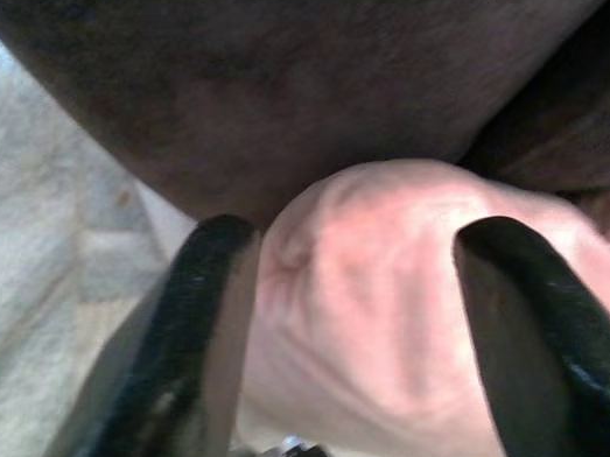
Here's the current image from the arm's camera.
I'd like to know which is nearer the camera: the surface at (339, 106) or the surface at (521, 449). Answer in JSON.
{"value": "surface at (521, 449)"}
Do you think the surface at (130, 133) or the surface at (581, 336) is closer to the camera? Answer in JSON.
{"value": "surface at (581, 336)"}
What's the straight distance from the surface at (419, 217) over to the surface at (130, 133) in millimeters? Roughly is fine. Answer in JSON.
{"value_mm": 129}
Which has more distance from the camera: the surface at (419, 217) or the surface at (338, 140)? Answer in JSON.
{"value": "surface at (338, 140)"}
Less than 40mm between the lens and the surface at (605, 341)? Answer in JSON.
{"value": false}
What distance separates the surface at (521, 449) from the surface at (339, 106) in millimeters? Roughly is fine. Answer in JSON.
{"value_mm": 156}
